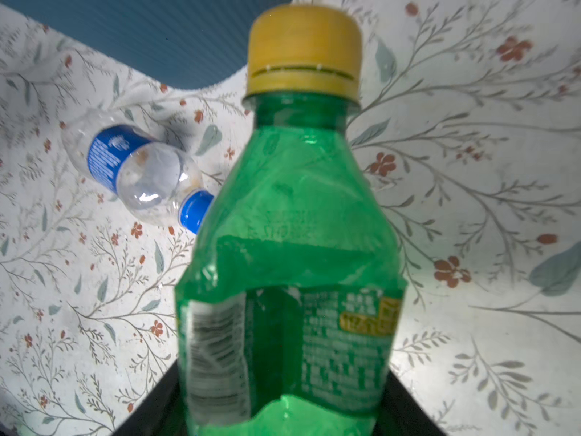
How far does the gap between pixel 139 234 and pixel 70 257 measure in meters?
0.123

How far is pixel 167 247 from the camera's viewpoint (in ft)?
0.774

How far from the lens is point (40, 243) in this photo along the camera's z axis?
1.027ft

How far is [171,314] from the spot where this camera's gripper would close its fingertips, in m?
0.182

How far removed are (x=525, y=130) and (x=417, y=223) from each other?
2.89 inches

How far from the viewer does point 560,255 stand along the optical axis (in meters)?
0.139

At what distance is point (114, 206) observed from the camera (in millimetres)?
263

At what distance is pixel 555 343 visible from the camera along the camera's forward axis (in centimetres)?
14.0

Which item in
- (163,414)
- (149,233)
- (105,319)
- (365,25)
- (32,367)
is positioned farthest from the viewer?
(32,367)

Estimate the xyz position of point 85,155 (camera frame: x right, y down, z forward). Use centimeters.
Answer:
(-16.5, -4.7, 19.0)

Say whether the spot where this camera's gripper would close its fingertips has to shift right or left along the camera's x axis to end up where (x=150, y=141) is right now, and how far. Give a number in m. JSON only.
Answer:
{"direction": "left", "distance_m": 0.105}

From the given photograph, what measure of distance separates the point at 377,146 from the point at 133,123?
0.811 feet

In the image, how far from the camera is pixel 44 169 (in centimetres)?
31.1

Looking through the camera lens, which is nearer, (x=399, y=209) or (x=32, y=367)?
(x=399, y=209)

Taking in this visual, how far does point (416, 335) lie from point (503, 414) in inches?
2.20

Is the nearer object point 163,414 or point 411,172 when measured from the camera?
point 163,414

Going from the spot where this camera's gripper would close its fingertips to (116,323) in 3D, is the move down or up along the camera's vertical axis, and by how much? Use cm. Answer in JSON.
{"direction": "down", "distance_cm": 5.9}

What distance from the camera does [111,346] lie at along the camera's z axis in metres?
0.265

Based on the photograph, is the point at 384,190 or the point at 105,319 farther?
the point at 105,319

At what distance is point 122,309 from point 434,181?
31.2 cm

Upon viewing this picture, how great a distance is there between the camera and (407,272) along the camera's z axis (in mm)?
164

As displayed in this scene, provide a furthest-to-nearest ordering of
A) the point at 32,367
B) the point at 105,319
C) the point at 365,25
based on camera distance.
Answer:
the point at 32,367, the point at 105,319, the point at 365,25

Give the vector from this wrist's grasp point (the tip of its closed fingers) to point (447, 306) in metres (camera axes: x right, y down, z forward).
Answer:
(0.102, 0.003, 0.061)

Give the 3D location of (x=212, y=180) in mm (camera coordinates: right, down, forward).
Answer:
(-71, -32, 218)

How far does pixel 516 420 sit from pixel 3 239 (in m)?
0.599

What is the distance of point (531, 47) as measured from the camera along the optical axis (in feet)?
0.465

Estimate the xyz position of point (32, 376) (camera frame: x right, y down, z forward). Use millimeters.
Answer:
(-349, 202, 320)
